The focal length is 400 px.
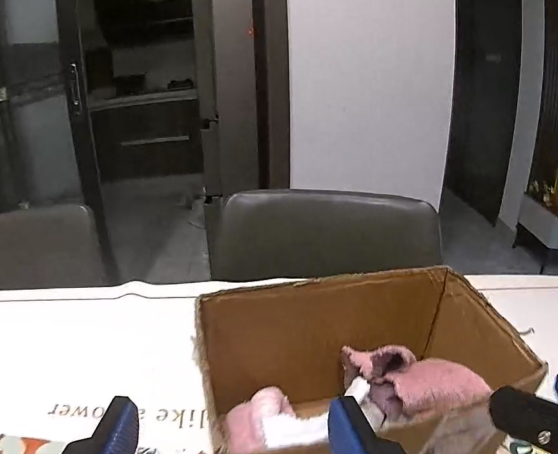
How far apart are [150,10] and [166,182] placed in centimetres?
156.2

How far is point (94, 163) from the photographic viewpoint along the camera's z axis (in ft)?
4.557

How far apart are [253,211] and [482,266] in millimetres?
1985

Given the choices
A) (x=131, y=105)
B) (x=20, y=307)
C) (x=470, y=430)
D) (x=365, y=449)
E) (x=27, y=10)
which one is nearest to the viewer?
(x=365, y=449)

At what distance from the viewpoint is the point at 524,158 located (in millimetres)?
2293

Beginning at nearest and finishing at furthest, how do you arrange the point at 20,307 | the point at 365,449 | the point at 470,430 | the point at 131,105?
the point at 365,449 < the point at 470,430 < the point at 20,307 < the point at 131,105

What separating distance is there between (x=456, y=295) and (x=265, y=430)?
0.667 feet

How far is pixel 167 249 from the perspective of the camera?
219.9cm

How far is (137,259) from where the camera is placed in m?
2.092

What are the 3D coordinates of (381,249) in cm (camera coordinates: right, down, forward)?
(16.5, 3.2, 62.8)

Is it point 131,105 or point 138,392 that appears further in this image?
point 131,105

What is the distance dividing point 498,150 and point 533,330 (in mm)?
2597

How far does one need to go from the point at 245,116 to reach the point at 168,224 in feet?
4.232

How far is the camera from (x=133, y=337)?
47.0 centimetres

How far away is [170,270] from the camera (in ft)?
6.572

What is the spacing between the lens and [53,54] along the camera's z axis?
1.212m

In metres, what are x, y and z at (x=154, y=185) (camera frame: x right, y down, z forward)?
(-1.037, -0.373, 3.230)

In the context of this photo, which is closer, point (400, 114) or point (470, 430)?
point (470, 430)

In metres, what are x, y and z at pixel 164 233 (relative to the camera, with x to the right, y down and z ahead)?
(-0.705, 0.027, 2.391)

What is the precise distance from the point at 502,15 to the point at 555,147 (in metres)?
1.030

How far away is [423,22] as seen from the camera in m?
1.176

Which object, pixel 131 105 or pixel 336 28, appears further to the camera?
pixel 131 105

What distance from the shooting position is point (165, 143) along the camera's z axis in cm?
317.7
